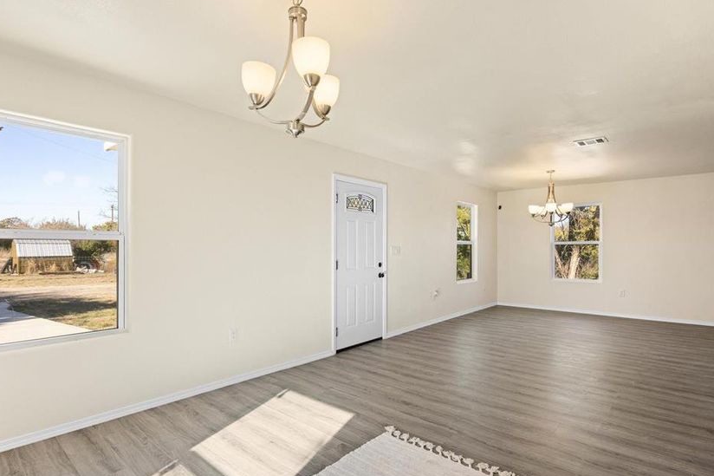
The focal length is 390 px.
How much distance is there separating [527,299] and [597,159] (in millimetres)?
3645

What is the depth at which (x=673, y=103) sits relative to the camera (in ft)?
10.8

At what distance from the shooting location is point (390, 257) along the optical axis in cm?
558

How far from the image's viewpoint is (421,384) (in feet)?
11.9

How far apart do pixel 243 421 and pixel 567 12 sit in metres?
3.25

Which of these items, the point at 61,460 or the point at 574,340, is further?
the point at 574,340

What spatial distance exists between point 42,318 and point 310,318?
242 centimetres

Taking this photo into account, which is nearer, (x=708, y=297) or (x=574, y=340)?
(x=574, y=340)

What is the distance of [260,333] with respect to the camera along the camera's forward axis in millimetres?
3864

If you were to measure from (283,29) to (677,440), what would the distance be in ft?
11.8

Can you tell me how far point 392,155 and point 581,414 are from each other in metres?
3.58

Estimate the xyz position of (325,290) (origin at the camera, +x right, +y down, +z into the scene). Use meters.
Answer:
(-0.37, 0.62, 4.58)

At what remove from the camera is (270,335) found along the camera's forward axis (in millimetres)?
3963

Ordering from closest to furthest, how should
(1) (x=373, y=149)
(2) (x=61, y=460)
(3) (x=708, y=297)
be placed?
(2) (x=61, y=460)
(1) (x=373, y=149)
(3) (x=708, y=297)

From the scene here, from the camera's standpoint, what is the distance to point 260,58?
257 cm

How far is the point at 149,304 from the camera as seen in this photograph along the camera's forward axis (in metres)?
3.08

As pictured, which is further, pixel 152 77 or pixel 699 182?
pixel 699 182

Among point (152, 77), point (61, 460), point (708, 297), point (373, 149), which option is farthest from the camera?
point (708, 297)

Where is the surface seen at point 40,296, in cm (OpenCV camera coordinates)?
(-218, 40, 267)

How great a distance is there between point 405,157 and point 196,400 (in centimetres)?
382

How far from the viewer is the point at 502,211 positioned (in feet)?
27.9

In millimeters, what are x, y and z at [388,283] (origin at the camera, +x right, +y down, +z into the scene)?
(447, 655, 5536)

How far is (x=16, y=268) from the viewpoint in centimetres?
257
